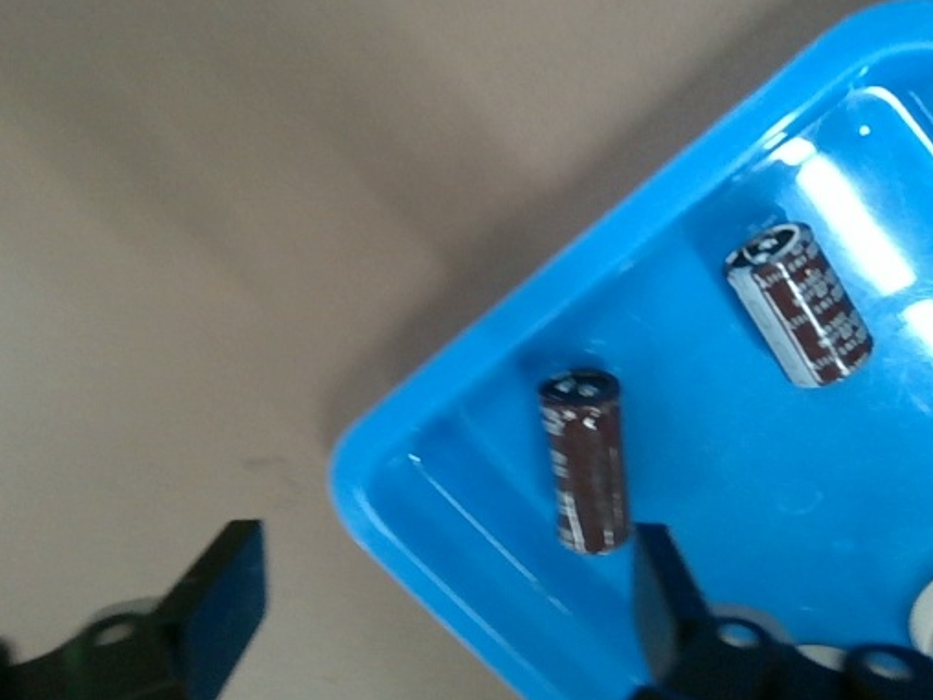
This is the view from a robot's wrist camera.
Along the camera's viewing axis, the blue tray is 22 cm out.
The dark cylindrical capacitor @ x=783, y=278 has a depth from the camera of 21 cm.
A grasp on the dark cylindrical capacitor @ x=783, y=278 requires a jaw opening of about 3 cm.
